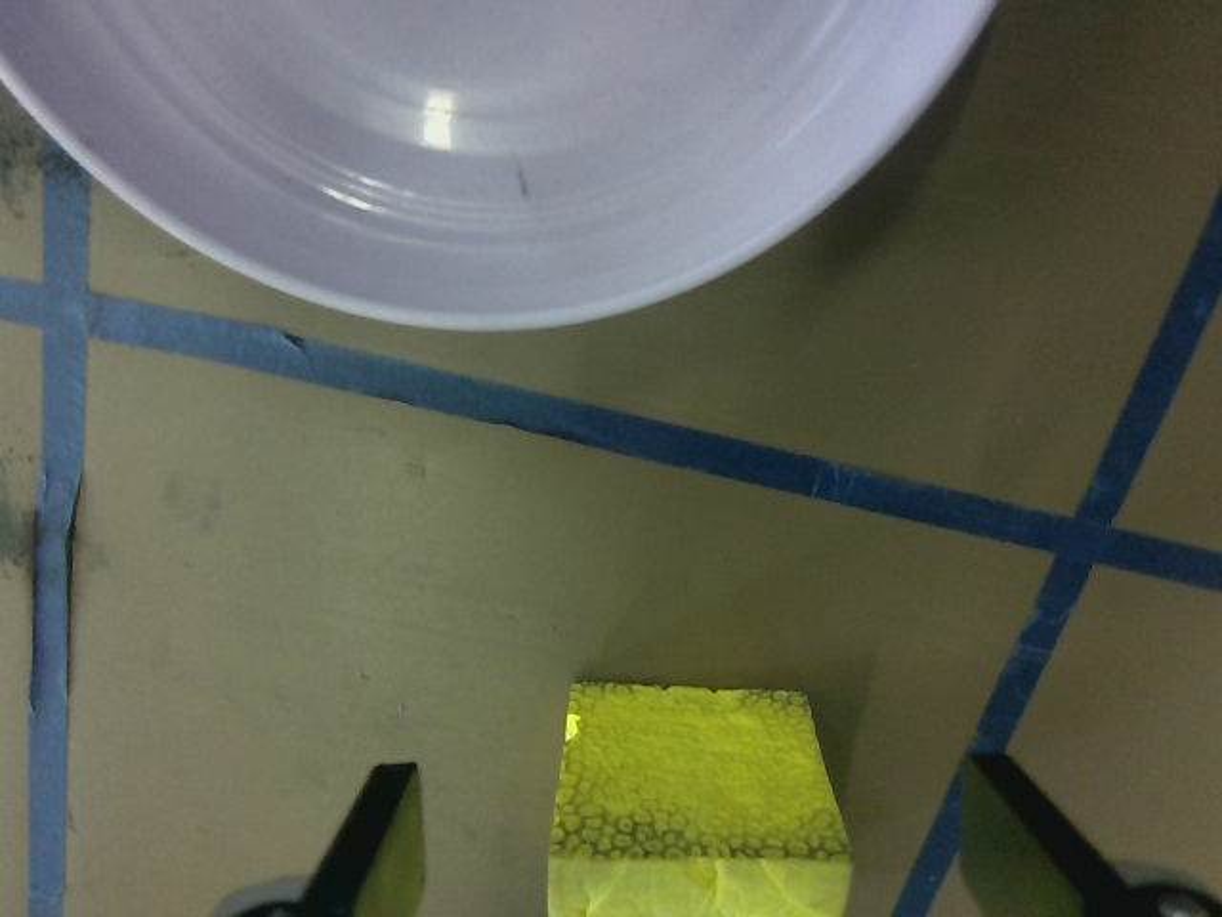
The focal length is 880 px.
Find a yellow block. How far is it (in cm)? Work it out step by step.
Pixel: (697, 810)
Endpoints: (558, 800), (833, 800)
Size in the image = 833 - 558 = 275 px
Actual size ≈ 5.8 cm
Distance from the camera = focal length × actual size / size in the image = 880 × 5.8 / 275 = 18.6 cm
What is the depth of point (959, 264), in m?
0.19
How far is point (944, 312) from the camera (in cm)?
19.2
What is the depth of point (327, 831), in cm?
24.2
